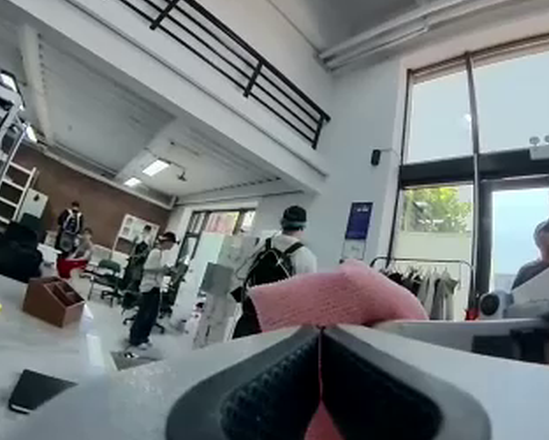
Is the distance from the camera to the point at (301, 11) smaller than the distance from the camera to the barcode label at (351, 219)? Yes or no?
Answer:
This photo doesn't show any barcode label.
Is the point at (347, 129) or is the point at (261, 196) the farther one from the camera?
Answer:
The point at (261, 196).
Which is the closer of the two, the point at (331, 55) or the point at (477, 53)?
Answer:
The point at (477, 53).
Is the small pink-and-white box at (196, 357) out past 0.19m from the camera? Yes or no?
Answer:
I don't see the small pink-and-white box anywhere in the frame.
